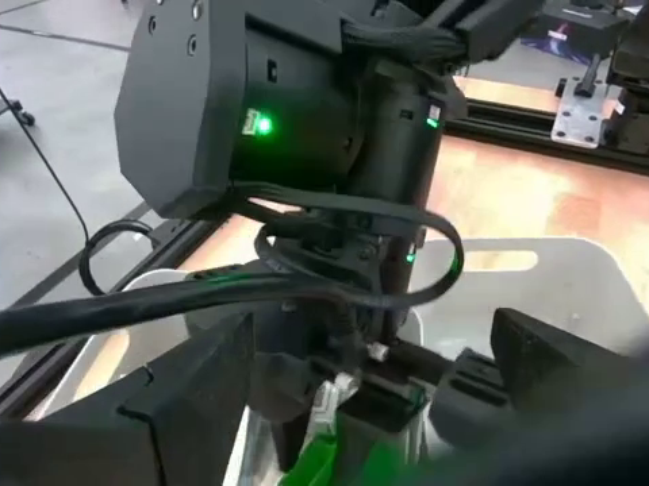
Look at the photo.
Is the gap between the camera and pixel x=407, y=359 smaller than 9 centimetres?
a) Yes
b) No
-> b) No
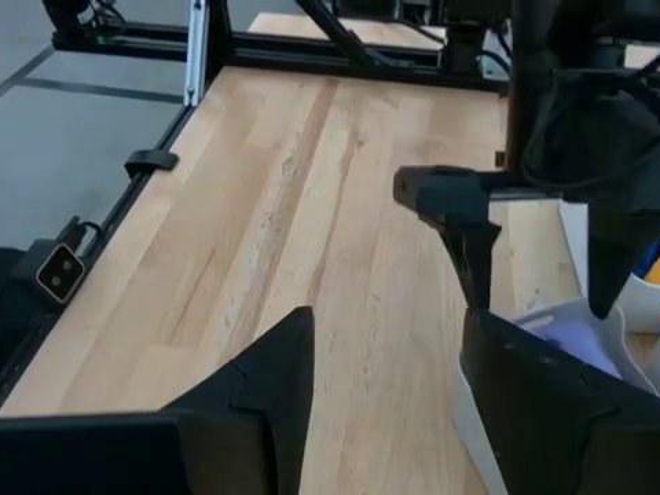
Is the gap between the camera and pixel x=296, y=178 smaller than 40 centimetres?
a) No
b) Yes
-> a) No
